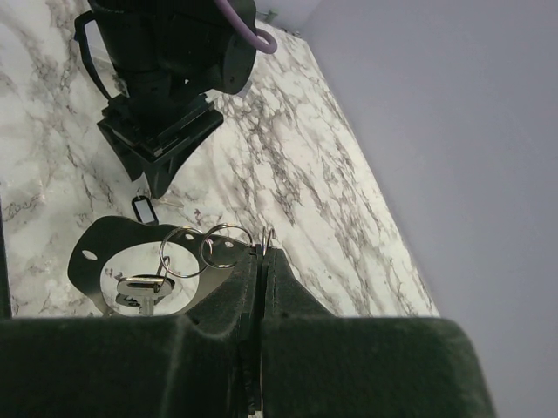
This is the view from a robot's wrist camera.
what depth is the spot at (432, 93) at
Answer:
72.7 centimeters
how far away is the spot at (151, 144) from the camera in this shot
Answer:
32.2 centimeters
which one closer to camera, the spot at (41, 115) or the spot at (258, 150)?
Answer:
The spot at (41, 115)
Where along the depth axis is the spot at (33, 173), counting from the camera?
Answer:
35.8 centimeters
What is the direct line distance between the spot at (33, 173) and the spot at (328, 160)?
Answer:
52.5 centimeters
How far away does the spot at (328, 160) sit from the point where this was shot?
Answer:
73.2 centimeters
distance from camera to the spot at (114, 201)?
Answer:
40.0 centimeters
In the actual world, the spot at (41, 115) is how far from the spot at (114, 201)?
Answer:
13.0 centimeters
